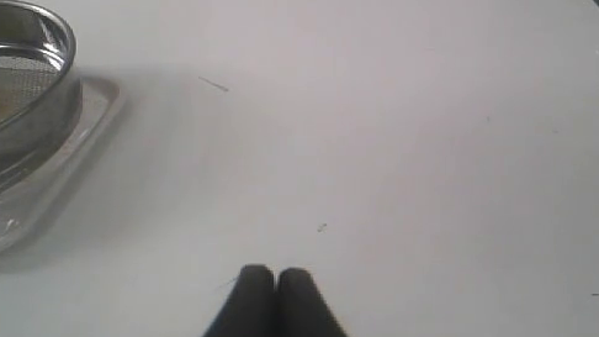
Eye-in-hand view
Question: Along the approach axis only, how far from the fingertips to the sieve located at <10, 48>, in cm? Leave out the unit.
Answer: 38.8

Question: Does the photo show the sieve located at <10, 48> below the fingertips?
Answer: no

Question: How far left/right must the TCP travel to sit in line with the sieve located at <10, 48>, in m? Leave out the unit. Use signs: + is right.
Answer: -0.207

